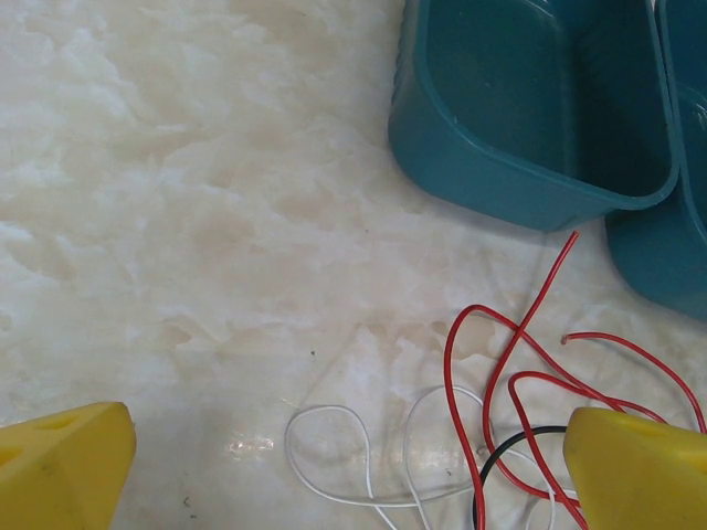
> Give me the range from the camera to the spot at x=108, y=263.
19.2 cm
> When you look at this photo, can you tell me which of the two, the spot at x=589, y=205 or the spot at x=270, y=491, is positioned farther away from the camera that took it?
the spot at x=589, y=205
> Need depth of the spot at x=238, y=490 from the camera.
17.8 cm
